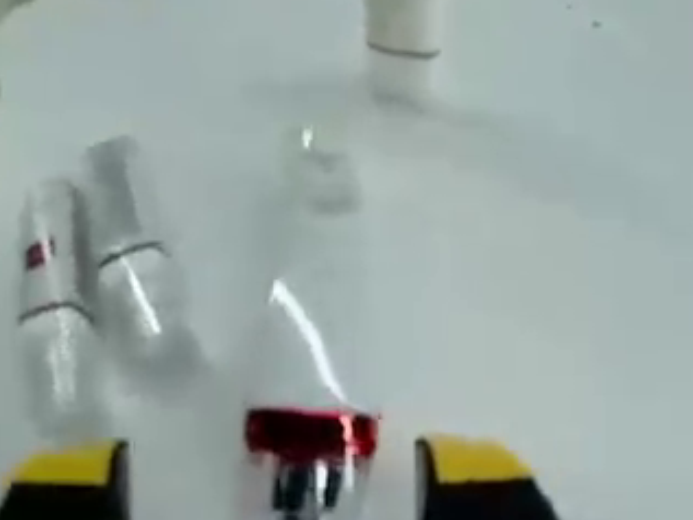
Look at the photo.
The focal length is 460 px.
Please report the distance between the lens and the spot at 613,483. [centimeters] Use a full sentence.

The spot at 613,483 has a depth from the camera of 13.1 centimeters.

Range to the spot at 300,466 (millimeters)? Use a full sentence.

The spot at 300,466 lies at roughly 110 millimeters from the camera.

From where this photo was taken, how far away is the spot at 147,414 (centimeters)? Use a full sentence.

The z-distance from the camera to the spot at 147,414 is 14.9 centimeters.

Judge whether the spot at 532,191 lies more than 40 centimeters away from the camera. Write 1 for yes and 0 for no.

0

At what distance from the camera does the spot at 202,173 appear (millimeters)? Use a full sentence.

Relative to the camera, the spot at 202,173 sits at a depth of 220 millimeters.

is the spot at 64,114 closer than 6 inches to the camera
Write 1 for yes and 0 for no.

0

